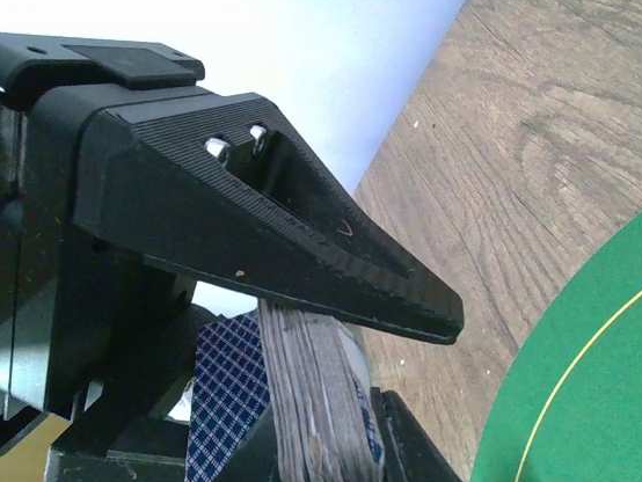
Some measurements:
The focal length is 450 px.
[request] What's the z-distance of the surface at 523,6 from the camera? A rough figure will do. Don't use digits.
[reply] Three hundred eighty-four millimetres.
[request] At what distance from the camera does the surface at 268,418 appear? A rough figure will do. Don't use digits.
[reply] Seventy-six millimetres.
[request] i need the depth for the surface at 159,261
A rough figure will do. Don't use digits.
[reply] Seventy-nine millimetres.
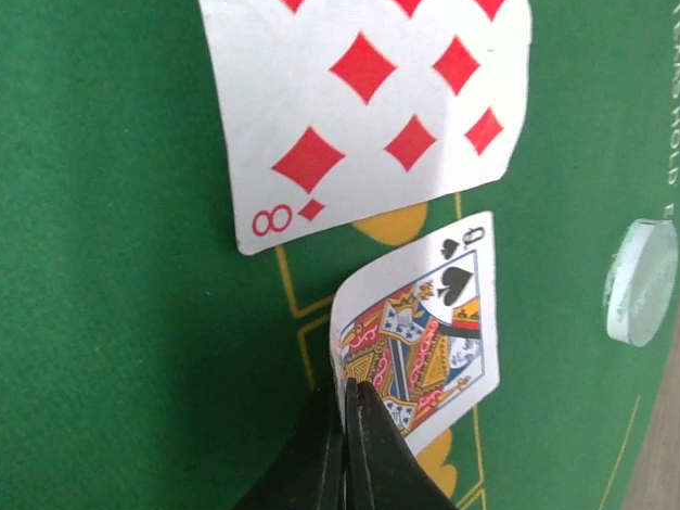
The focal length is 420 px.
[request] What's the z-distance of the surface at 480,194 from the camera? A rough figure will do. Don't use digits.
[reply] One hundred seventeen millimetres.
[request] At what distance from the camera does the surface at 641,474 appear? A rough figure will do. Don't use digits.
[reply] Two hundred seventy-eight millimetres.
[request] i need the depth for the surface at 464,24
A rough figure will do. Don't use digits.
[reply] Ninety-three millimetres.
